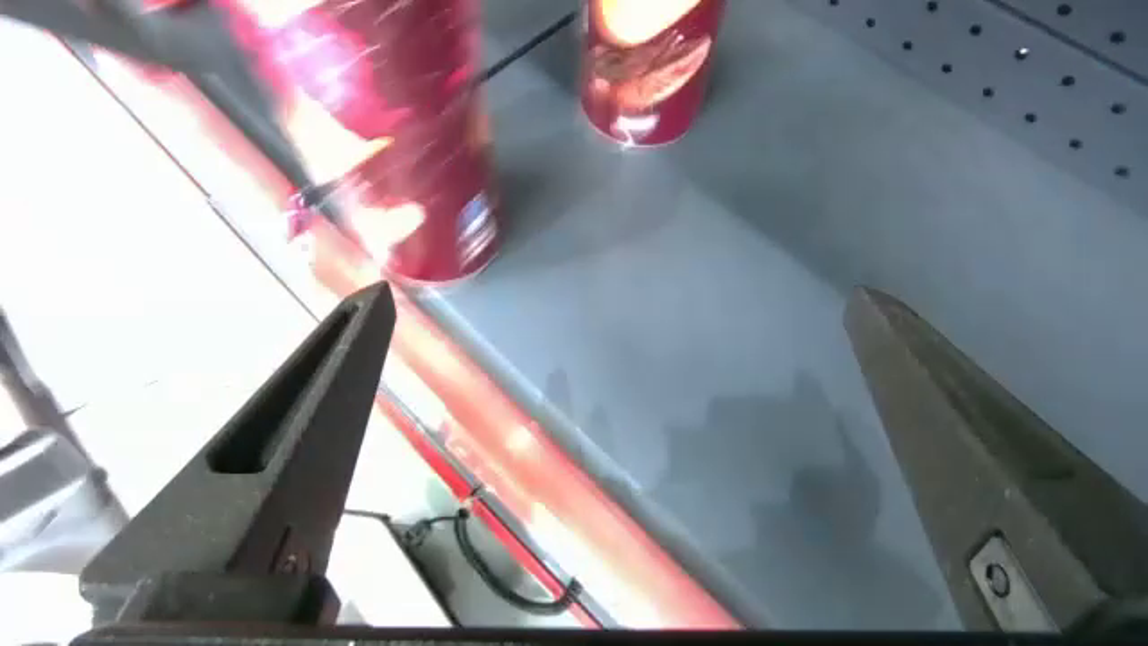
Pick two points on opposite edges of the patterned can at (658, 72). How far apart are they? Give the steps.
Physical size ~ 5.7 cm
Opposite edges: (583, 72), (705, 72)
Apparent size = 705 - 583 = 122 px
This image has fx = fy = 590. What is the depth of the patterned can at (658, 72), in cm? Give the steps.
Distance from the camera = focal length * physical size / apparent size = 590 * 5.7 / 122 = 27.6 cm
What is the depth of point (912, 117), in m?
0.322
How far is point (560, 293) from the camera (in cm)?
27.0
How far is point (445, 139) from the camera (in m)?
0.186
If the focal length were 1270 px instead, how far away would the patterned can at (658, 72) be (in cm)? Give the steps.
Distance from the camera = focal length * physical size / apparent size = 1270 * 5.7 / 122 = 59.3 cm
